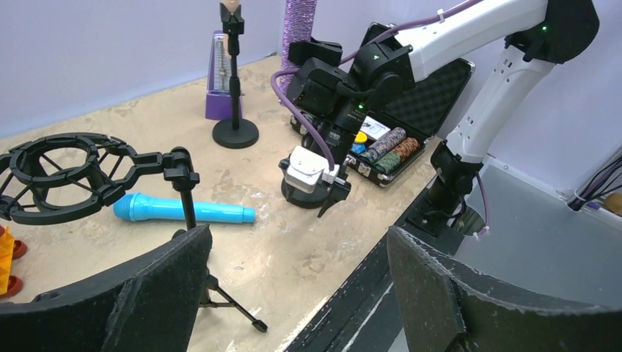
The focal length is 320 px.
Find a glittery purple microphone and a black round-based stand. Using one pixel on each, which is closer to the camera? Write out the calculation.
Glittery purple microphone: at (294, 22), depth ≈ 41.5 cm
Black round-based stand: at (232, 138), depth ≈ 73.1 cm
Comparison: 41.5 < 73.1
Answer: glittery purple microphone
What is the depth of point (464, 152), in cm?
55.9
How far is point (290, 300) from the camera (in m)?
0.491
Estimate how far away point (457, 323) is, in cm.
7.6
